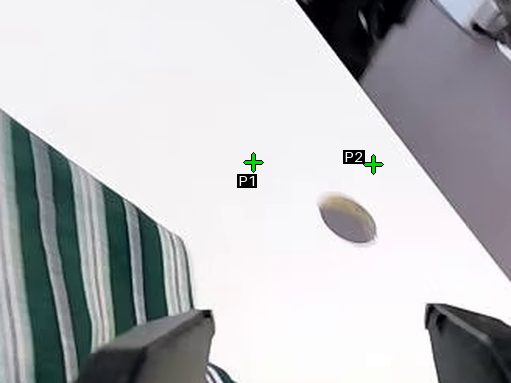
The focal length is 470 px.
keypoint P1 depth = 0.355 m
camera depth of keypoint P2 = 0.405 m
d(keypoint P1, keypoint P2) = 0.114 m
